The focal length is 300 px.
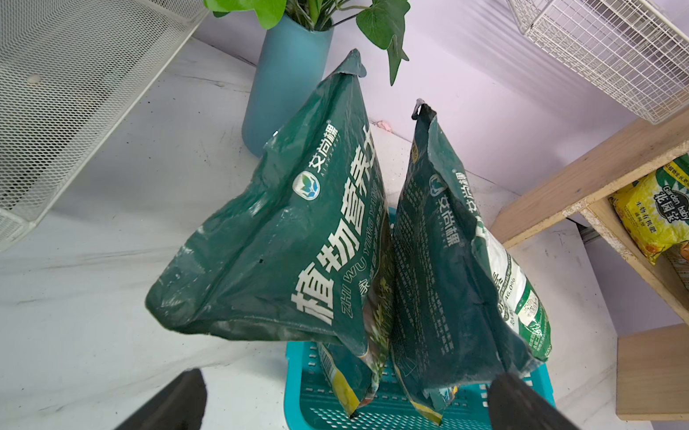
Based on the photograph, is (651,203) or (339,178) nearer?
(339,178)

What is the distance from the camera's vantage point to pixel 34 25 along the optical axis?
302mm

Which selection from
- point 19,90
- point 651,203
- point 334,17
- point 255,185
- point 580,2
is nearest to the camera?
point 255,185

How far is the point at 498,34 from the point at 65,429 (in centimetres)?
73.3

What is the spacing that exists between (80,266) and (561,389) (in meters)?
0.755

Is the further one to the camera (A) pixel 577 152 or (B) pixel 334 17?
(A) pixel 577 152

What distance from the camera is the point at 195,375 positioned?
3.66 inches

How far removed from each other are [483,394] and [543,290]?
13.24 inches

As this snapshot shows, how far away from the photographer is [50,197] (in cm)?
20.0

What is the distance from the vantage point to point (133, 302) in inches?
13.14

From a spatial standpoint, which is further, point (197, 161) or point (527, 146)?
point (527, 146)

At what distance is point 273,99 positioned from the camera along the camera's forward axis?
402 millimetres

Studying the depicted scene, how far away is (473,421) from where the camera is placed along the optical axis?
38.0 centimetres

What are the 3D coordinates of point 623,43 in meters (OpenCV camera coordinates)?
(0.461, -0.265, 0.479)

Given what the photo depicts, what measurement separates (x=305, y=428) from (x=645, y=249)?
52.0 centimetres

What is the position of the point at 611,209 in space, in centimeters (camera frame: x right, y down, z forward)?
(42.7, -0.8, 46.0)

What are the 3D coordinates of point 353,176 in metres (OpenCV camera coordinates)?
(0.006, -0.022, 0.182)

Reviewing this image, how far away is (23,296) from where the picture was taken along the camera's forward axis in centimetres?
30.1

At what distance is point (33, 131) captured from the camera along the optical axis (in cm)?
25.7

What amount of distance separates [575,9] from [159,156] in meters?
0.665

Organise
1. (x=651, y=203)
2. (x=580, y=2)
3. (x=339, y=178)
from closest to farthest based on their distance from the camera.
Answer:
(x=339, y=178) → (x=651, y=203) → (x=580, y=2)

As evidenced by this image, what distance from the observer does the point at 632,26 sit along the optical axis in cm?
45.3

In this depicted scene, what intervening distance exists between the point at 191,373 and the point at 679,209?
22.02 inches
